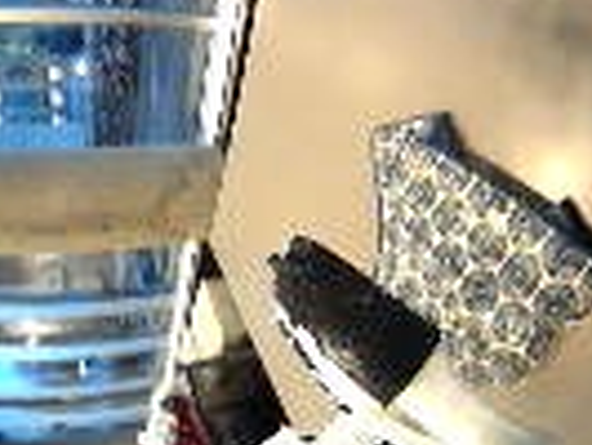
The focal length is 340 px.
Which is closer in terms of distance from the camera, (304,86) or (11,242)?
(304,86)

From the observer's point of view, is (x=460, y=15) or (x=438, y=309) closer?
(x=460, y=15)

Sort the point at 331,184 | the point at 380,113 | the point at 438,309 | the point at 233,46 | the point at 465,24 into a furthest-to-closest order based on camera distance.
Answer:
the point at 233,46 → the point at 331,184 → the point at 380,113 → the point at 438,309 → the point at 465,24

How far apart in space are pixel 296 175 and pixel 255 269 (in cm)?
27.9

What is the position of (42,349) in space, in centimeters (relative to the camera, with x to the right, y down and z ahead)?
(-268.3, 160.9, 307.1)

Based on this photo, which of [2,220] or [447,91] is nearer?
[447,91]

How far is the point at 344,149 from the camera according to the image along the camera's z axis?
498 mm

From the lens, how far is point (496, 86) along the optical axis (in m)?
0.298

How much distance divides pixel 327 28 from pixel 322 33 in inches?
0.44

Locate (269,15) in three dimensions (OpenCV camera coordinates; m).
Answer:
(-0.037, -0.408, 0.591)

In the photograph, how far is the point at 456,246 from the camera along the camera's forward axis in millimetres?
325

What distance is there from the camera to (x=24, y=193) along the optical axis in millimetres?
1272

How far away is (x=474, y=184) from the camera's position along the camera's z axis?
1.016 feet

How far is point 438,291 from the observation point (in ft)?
1.249

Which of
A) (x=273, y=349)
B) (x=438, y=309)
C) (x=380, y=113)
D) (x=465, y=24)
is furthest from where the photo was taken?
(x=273, y=349)

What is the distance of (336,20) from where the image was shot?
0.454 meters

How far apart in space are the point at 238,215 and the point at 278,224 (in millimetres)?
191

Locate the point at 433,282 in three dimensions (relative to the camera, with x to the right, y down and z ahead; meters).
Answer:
(0.157, 0.071, 0.388)

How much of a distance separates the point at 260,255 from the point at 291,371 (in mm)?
256

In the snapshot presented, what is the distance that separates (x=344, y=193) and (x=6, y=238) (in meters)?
1.661

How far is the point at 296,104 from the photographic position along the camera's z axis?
0.577m

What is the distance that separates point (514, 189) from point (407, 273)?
16.3 centimetres

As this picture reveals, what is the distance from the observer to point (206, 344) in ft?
8.078
